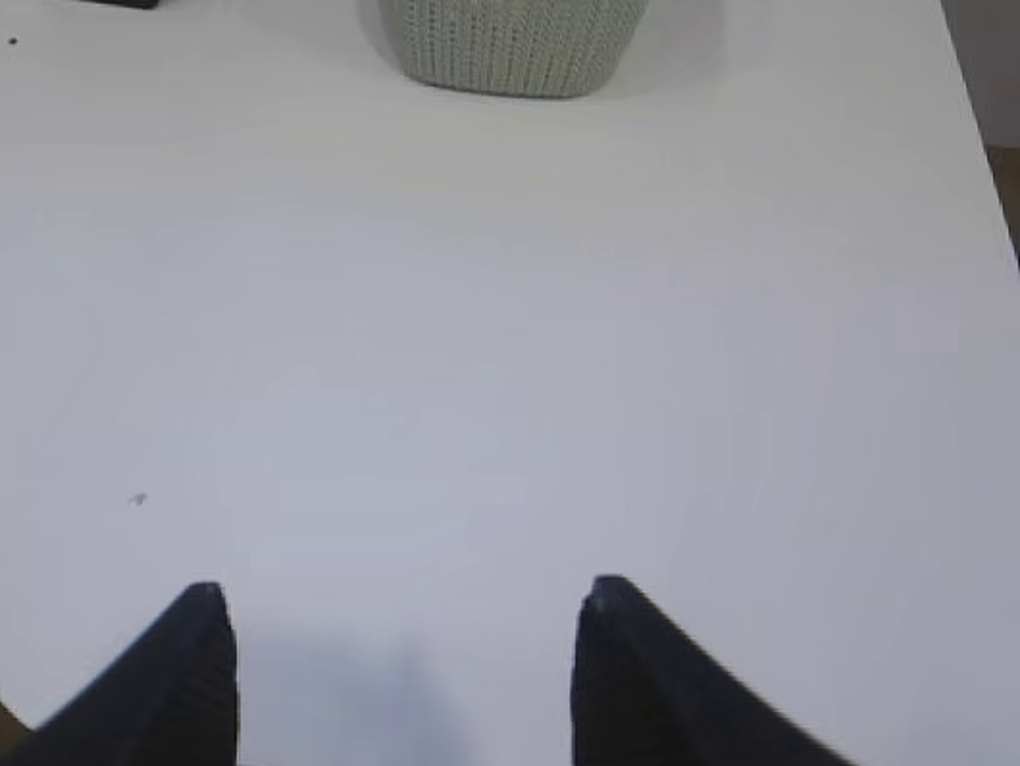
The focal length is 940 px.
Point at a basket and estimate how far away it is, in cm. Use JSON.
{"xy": [510, 29], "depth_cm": 47.4}
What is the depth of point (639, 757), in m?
0.093
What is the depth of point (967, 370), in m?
0.425
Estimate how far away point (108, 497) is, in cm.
38.6
